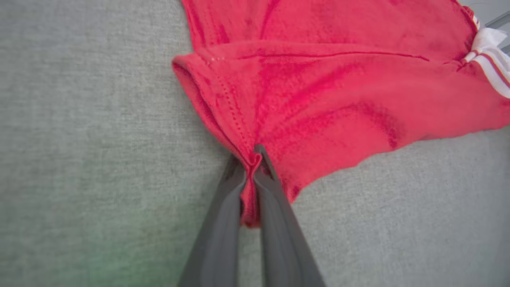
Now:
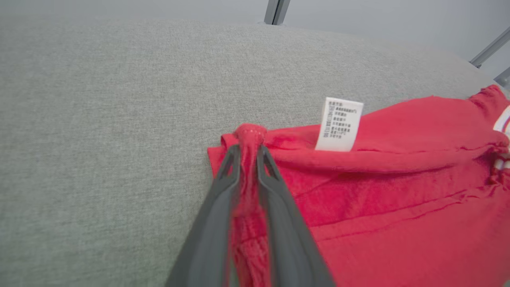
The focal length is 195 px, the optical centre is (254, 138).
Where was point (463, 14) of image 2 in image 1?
out of view
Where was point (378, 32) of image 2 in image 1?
out of view
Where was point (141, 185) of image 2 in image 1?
[57, 54]
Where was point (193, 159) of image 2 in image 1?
[138, 33]
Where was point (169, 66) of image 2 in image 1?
out of view
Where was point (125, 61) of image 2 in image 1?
out of view
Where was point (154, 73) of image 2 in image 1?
out of view
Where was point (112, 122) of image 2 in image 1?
out of view
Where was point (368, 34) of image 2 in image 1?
out of view
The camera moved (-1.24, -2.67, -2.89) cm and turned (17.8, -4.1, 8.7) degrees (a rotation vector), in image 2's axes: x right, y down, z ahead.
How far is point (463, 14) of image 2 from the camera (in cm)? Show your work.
Match in image 1: out of view, so can't triangulate
Estimated depth ≈ 67.7 cm
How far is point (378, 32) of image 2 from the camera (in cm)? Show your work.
Match in image 1: out of view, so can't triangulate
Estimated depth ≈ 69.2 cm
